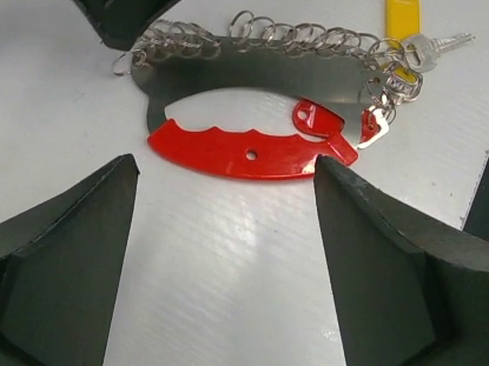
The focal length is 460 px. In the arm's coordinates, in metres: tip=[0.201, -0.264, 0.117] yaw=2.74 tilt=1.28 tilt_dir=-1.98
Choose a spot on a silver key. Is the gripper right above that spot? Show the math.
Silver key: at (427, 48)
Going straight down, the gripper lands at: (209, 225)
Gap right in the image ~ 0.137 m
Gap up in the image ~ 0.109 m
Image right, in the arm's axes = (cos(yaw), sin(yaw)) = (cos(2.74), sin(2.74)) = (-0.920, 0.391)
Image up, in the arm's axes = (-sin(yaw), cos(yaw)) = (-0.391, -0.920)
Move = gap right * image right + gap up * image up = 0.137 * (-0.920, 0.391) + 0.109 * (-0.391, -0.920) = (-0.169, -0.047) m
Goal = tip + move = (0.201, -0.264) + (-0.169, -0.047) = (0.032, -0.311) m
Distance to move = sqrt((-0.169)**2 + (-0.047)**2) = 0.175 m
Lined up (within 0.02 m)? 0.175 >= 0.02, so no
